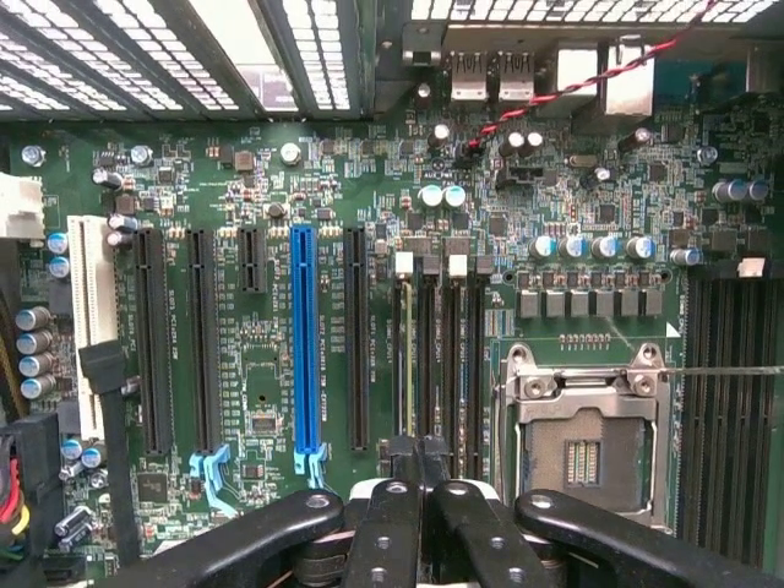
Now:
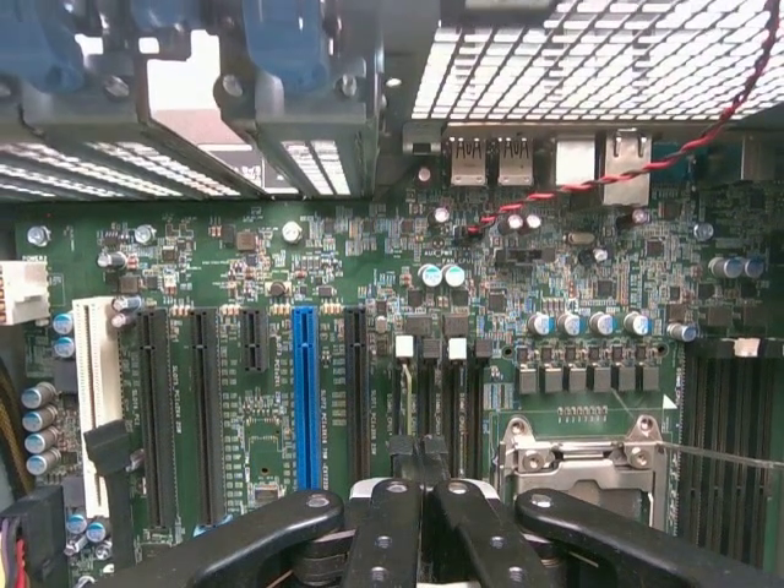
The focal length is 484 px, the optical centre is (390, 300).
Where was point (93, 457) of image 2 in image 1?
[88, 373]
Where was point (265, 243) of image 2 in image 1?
[263, 164]
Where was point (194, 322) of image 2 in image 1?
[191, 241]
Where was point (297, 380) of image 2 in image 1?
[295, 304]
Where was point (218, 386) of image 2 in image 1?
[215, 310]
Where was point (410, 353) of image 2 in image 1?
[411, 271]
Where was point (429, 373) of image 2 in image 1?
[429, 292]
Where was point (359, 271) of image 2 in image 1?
[358, 193]
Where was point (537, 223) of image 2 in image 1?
[538, 141]
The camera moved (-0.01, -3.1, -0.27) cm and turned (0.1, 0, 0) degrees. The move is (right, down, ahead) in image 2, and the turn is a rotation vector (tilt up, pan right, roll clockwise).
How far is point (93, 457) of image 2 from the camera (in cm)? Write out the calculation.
In image 1: (88, 373)
Lens distortion: small
Corrected for the turn = (88, 373) rotated by (-0.1, 0, 0) degrees = (88, 374)
Disparity in y = 374 - 457 = -83 px
Pixels from centre = 374 - 300 = 74 px
Depth = (focal length × move down - pixels from centre × move ahead) / disparity = (484 × (-3.1) - 74 × (-0.27)) / (-83) = (-1500.4 - (-19.98)) / (-83) = -1480.42 / (-83) = 17.8 cm
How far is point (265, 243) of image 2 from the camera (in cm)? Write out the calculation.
In image 1: (263, 164)
Lens distortion: small
Corrected for the turn = (263, 164) rotated by (-0.1, 0, 0) degrees = (263, 165)
Disparity in y = 165 - 243 = -78 px
Pixels from centre = 165 - 300 = -135 px
Depth = (focal length × move down - pixels from centre × move ahead) / disparity = (484 × (-3.1) - (-135) × (-0.27)) / (-78) = (-1500.4 - 36.45) / (-78) = -1536.85 / (-78) = 19.7 cm
